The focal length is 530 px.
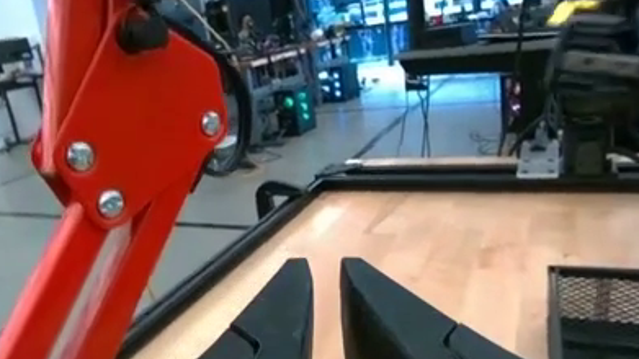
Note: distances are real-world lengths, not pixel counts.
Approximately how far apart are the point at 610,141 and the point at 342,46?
15.456ft

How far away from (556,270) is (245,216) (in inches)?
117.78

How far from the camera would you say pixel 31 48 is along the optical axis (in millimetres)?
5226

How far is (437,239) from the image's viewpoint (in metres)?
0.619

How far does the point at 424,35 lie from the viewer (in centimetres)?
142.6

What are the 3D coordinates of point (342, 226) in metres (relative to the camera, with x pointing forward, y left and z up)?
(0.692, -0.028, -0.060)

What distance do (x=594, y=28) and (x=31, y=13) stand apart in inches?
233.47

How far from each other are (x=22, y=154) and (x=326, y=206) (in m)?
5.901

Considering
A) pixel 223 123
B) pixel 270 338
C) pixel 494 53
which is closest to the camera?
pixel 270 338

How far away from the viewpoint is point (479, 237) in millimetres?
610

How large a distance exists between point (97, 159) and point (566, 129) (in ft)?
2.313

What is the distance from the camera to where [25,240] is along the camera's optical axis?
335.1 centimetres

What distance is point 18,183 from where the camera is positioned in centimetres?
482.7

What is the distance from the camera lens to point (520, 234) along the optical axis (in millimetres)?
607

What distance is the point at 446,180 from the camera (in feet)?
2.529

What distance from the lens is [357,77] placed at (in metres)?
5.313

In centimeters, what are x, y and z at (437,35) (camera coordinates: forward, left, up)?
(141.6, -30.3, 37.7)

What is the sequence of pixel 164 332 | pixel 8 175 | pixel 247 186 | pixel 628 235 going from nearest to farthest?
pixel 164 332, pixel 628 235, pixel 247 186, pixel 8 175

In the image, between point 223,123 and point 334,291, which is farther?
point 334,291

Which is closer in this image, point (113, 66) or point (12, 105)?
point (113, 66)

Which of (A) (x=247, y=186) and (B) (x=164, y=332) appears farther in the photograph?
(A) (x=247, y=186)

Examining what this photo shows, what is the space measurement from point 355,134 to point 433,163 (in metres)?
4.058

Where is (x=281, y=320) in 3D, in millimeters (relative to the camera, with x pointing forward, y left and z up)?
(76, 6, -20)
